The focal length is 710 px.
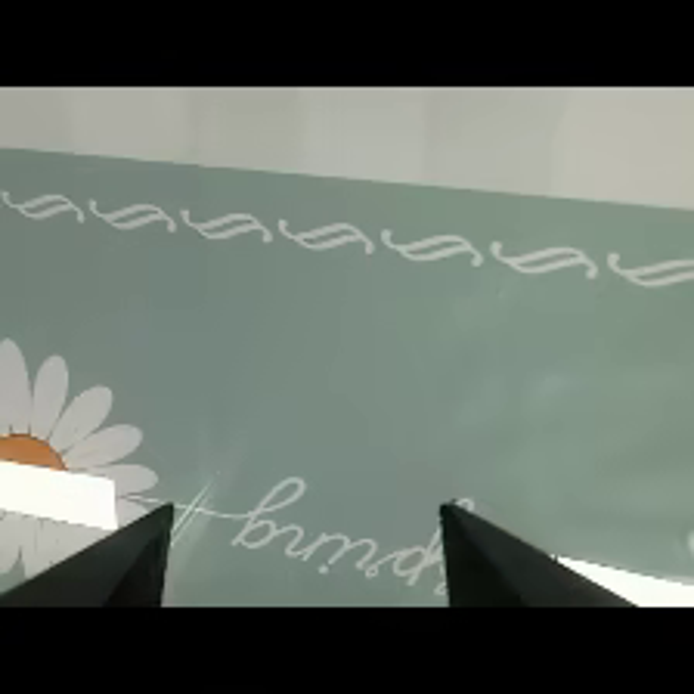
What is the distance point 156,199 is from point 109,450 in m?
0.115

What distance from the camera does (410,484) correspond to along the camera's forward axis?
287mm

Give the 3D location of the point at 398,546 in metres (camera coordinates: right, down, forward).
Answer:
(0.041, 0.068, 0.300)

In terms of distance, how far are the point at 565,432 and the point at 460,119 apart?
0.118m

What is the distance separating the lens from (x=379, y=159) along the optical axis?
0.245 m

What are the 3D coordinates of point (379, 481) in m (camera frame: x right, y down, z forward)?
(0.032, 0.039, 0.291)

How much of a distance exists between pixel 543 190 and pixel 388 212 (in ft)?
0.170

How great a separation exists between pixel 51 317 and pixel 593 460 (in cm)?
22.5

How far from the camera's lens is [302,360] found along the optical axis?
11.08 inches

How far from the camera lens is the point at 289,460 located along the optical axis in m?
0.299

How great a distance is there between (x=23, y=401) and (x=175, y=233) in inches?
4.31

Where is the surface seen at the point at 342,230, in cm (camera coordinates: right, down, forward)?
(1.5, -5.6, 25.8)

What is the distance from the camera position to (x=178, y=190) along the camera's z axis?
0.877 ft

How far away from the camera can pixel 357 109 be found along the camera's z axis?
24.0cm

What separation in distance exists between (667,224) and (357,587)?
187 millimetres

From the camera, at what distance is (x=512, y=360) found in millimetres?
259

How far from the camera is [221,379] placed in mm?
294

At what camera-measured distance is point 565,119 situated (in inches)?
8.89
